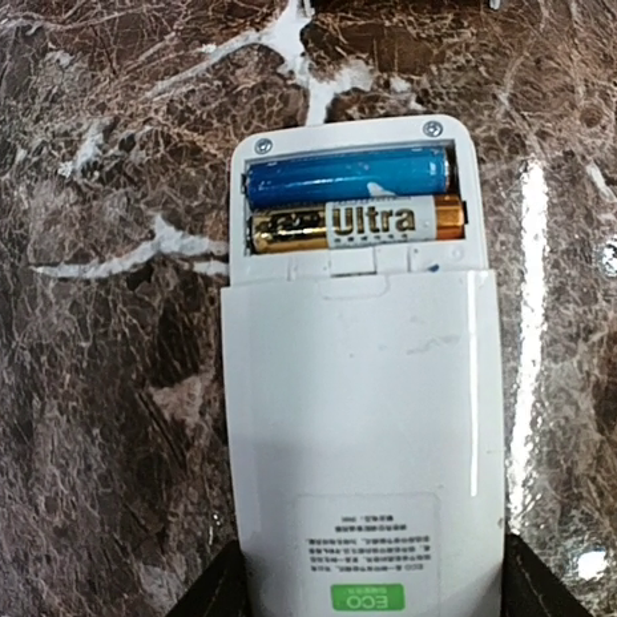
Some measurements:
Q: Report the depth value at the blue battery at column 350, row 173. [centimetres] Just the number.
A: 8.9
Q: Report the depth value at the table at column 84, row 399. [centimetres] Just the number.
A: 10.5
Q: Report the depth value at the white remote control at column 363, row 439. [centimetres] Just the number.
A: 8.3
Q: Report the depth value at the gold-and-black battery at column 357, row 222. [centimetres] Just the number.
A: 8.8
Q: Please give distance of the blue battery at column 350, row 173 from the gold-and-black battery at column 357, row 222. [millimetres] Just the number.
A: 11
